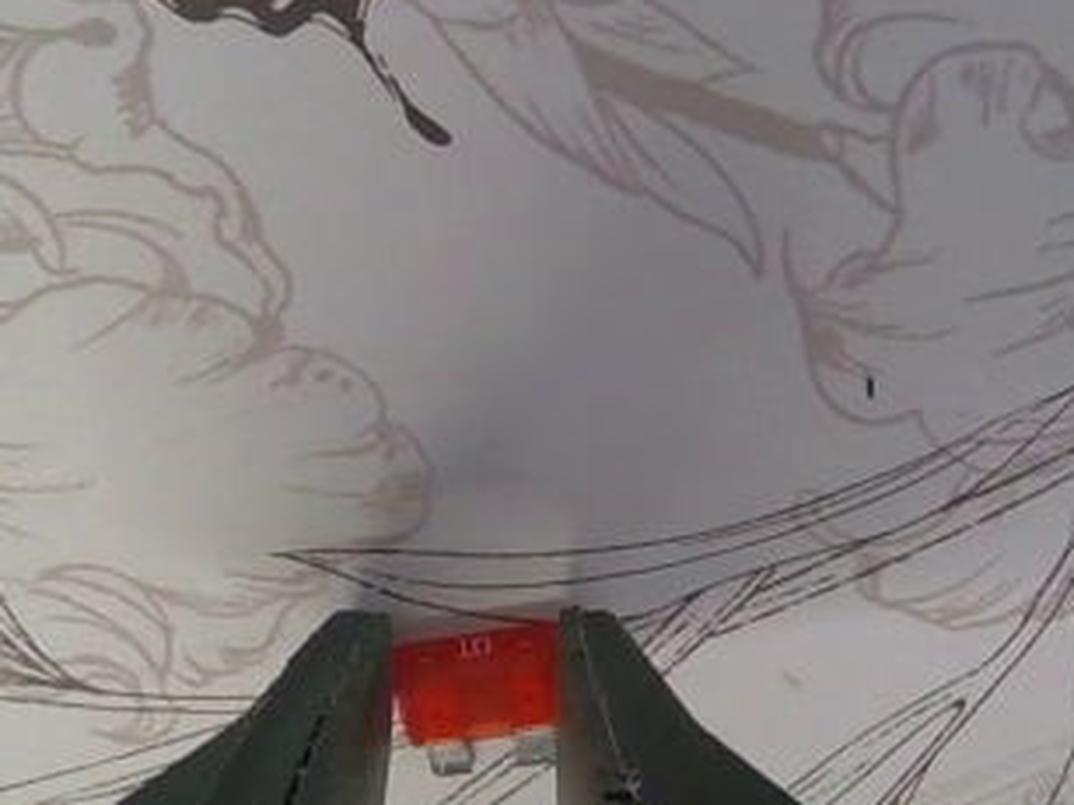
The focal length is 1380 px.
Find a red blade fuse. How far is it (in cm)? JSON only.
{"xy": [481, 691], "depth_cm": 15.1}
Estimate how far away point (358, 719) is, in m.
0.11
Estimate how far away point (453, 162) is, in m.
0.13
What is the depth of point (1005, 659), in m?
0.16
